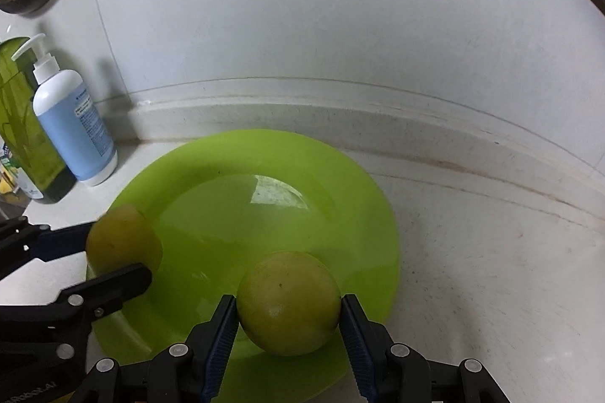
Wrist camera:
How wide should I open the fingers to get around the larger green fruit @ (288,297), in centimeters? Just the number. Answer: 4.4
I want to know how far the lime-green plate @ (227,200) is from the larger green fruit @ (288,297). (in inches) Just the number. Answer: 4.6
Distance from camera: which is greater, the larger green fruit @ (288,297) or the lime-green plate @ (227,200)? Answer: lime-green plate
